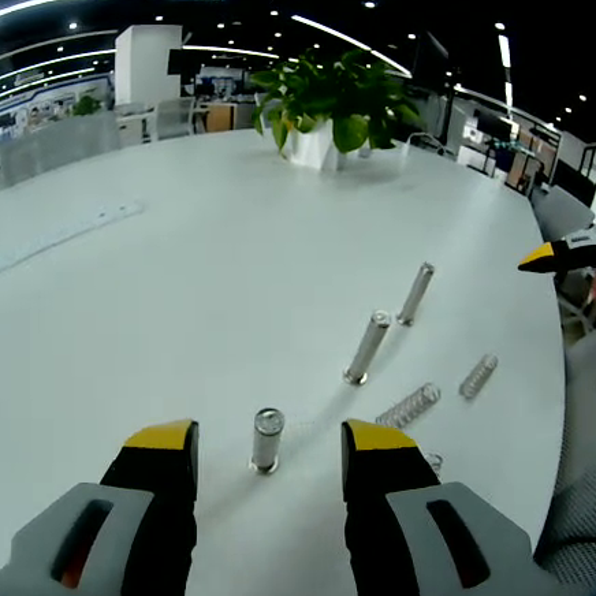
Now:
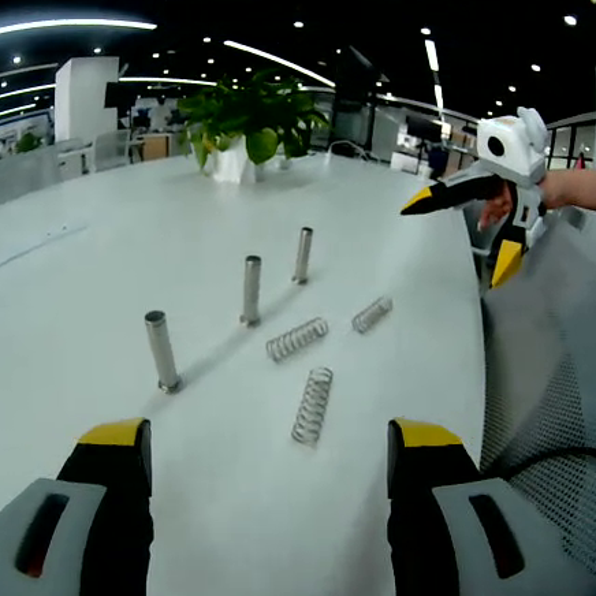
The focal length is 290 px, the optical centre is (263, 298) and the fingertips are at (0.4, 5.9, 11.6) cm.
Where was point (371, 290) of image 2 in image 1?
[473, 344]
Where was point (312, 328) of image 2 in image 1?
[422, 394]
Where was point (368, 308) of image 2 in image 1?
[476, 370]
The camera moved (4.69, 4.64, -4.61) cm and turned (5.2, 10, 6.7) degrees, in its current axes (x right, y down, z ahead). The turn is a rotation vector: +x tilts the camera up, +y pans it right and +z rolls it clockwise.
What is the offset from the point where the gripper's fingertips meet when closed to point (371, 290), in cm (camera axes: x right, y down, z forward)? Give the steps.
Match in image 1: (473, 344)
Lens distortion: large, but it mostly cancels out here
With the camera's turn undone = (473, 344) rotated by (-5.2, -10, -6.7) degrees = (411, 345)
Disparity in y = 345 − 290 = 55 px
Pixels from centre = 345 − 298 = 47 px
Depth = (focal length × move down − pixels from centre × move ahead) / disparity = (290 × 4.64 − 47 × (-4.61)) / 55 = (1345.6 − (-216.67)) / 55 = 1562.27 / 55 = 28.4 cm
Right of the camera ≈ 11.1 cm
Down from the camera ≈ -0.9 cm
Offset = (right, down, depth) − fingertips = (11.1, -0.9, 28.4) − (0.4, 5.9, 11.6) = (10.7, -6.8, 16.8) cm
Between the fingers? no
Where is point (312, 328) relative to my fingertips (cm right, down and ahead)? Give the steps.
Match in image 1: (422, 394)
Lens distortion: too large to triangulate
Depth by eye ≈ 22.5 cm
Right of the camera = (x − centre x) × depth / focal length = (312 − 263) × 22.5 / 290 = 3.8 cm
Down from the camera = (y − centre y) × depth / focal length = (328 − 298) × 22.5 / 290 = 2.3 cm
Offset = (right, down, depth) − fingertips = (3.8, 2.3, 22.5) − (0.4, 5.9, 11.6) = (3.4, -3.6, 10.9) cm
Between the fingers? no
